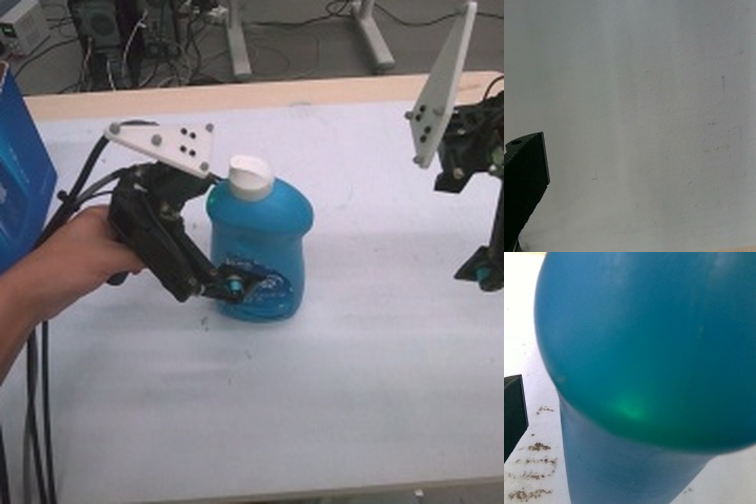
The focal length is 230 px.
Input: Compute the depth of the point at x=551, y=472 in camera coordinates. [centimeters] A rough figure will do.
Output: 17 cm
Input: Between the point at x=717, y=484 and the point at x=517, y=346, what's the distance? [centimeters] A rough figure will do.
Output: 23 cm
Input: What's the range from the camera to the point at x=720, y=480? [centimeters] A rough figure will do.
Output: 18 cm
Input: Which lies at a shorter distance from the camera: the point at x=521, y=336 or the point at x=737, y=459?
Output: the point at x=737, y=459
